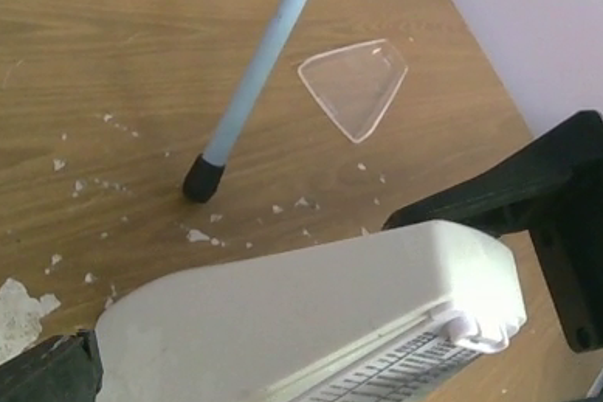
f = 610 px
Nudging the stand leg at column 202, row 180 sideways with fingers on its left side in the camera's view: away from the gripper or toward the gripper?
A: toward the gripper
B: away from the gripper
=> A
Right or left: which direction should I push the stand leg at column 202, row 180 to widen its gap from the photo's centre line?
A: left
B: right
=> A
